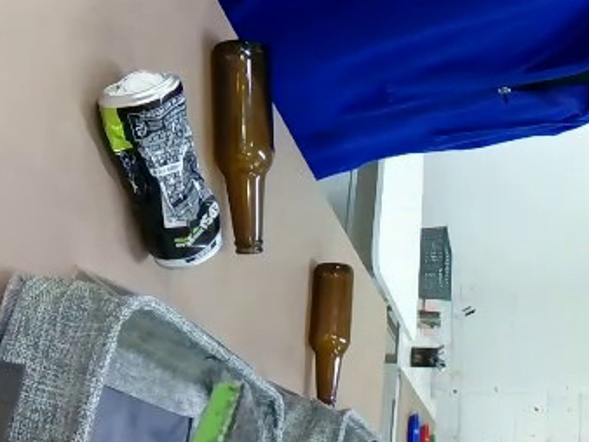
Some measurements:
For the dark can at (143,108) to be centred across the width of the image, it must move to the right.
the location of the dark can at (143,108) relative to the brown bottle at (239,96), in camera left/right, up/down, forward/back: 0.041 m left, 0.038 m down and 0.164 m back
